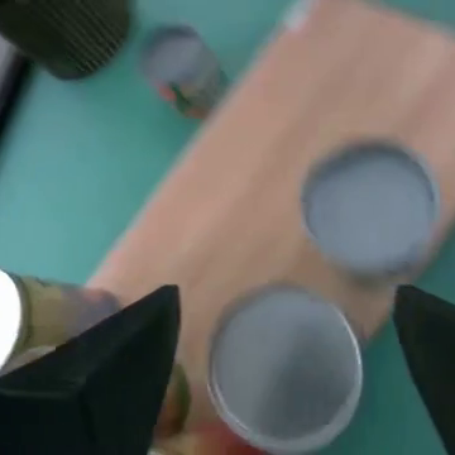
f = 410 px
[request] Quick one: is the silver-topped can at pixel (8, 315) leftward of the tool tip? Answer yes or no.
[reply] yes
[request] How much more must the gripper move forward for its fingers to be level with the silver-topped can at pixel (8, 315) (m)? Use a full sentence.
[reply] The approach-axis offset between the TCP and the silver-topped can at pixel (8, 315) is 0.100 m.
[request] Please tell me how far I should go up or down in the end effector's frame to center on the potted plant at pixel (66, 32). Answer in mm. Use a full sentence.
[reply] The up/down move of the end effector in its own frame that lines it up with the potted plant at pixel (66, 32) is 103 mm up.
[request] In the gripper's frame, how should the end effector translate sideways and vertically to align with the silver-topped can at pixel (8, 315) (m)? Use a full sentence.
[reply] In the gripper's frame, pointing the fingers straight at the silver-topped can at pixel (8, 315) calls for a shift of 0.146 m to the left and 0.066 m down.
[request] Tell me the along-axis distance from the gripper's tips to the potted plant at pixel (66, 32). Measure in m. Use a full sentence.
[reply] The remaining forward travel before the fingers are even with the potted plant at pixel (66, 32) is 0.338 m.
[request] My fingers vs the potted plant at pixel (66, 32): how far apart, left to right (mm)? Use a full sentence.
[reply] The arm's lateral step to align the jaws with the potted plant at pixel (66, 32) is 190 mm to the left.
